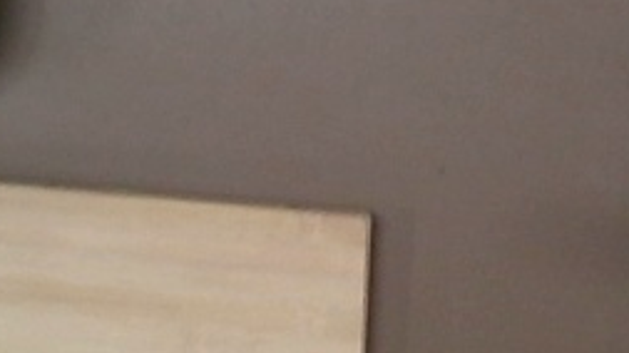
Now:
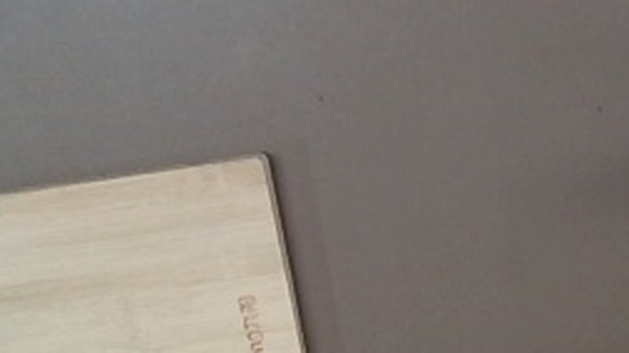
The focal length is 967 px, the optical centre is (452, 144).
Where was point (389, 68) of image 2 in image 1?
[521, 155]
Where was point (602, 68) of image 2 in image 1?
out of view
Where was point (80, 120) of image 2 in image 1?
[185, 133]
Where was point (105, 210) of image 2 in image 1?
[190, 233]
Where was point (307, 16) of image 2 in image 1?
[448, 81]
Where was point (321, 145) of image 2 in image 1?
[430, 218]
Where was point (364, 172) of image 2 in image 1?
[468, 257]
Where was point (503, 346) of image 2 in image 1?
out of view
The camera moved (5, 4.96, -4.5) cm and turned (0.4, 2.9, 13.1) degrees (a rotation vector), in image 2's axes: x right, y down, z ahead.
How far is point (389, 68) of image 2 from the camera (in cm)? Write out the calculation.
Same point in image 1: (521, 155)
Lens distortion: small
With the camera's turn undone = (521, 155) rotated by (-0.4, -2.9, -13.1) degrees = (474, 151)
Shift in x = 474 - 389 = 85 px
Pixels from centre = 474 - 452 = 22 px
Depth = (focal length * move right - pixels from centre * move ahead) / shift = (967 * 5 - 22 * (-4.5)) / 85 = (4835 - (-99)) / 85 = 4934 / 85 = 58.0 cm
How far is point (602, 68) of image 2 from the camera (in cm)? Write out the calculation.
Same point in image 1: out of view, so can't triangulate
Depth: about 57.8 cm
